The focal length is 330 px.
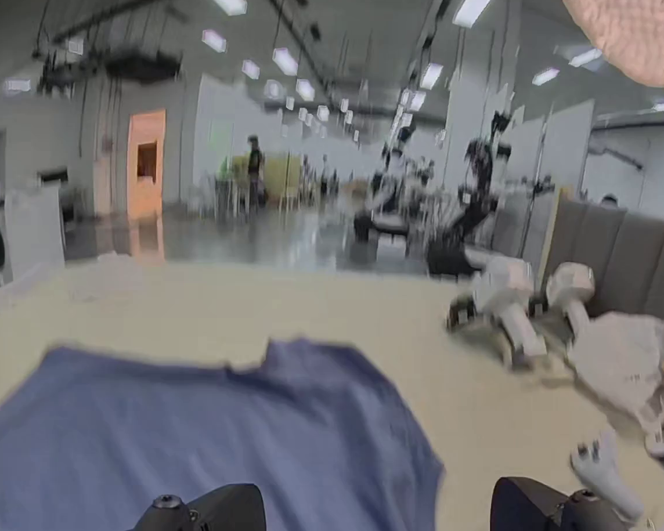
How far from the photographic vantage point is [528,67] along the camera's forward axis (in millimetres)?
5633

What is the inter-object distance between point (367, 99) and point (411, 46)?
1615 millimetres

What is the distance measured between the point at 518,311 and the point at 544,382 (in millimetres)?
159

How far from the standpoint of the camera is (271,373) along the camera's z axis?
0.455 m

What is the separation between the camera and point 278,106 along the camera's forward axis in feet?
22.836

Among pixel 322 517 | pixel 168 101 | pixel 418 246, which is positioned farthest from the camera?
pixel 168 101

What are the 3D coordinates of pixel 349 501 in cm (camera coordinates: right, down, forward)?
(1.1, 23.3, 27.0)

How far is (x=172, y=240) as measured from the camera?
429.3 cm

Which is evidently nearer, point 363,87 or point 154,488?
point 154,488

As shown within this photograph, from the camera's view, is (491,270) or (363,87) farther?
(363,87)

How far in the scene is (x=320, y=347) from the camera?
511 millimetres

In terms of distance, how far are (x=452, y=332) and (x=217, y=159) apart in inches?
288.55

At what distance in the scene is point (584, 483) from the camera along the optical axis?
10.13 inches

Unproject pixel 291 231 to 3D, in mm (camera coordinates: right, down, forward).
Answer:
(-591, -493, 4780)

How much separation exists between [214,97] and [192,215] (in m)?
2.732

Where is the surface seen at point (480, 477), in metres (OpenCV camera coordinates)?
(0.166, 0.237, 0.292)

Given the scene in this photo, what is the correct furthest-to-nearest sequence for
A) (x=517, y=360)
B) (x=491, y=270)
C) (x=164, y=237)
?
(x=164, y=237)
(x=491, y=270)
(x=517, y=360)

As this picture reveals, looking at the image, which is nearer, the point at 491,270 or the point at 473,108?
the point at 491,270

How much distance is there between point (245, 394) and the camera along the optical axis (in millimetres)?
438

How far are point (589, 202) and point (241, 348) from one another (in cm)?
98.5

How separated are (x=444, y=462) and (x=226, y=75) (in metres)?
8.356

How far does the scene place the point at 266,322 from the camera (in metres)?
0.674

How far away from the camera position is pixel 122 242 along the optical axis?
4296 millimetres
